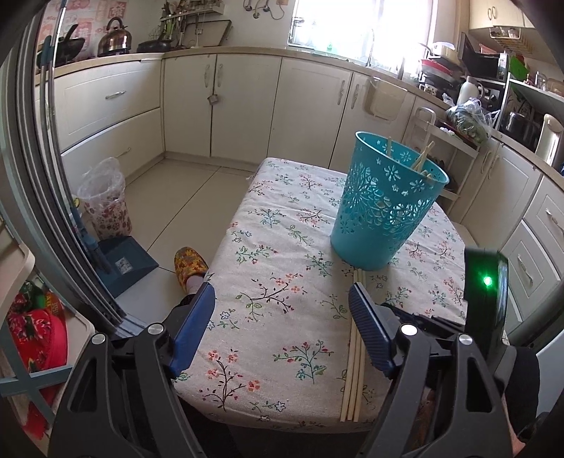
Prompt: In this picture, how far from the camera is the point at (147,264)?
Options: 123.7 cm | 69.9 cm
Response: 69.9 cm

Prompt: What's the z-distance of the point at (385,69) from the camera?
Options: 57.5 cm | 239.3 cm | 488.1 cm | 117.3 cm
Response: 117.3 cm

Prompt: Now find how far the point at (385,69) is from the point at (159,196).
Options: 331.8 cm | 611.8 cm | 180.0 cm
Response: 180.0 cm

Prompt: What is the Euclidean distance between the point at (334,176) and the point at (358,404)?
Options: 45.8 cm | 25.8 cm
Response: 45.8 cm

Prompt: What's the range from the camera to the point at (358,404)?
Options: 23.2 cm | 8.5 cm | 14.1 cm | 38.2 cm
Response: 14.1 cm

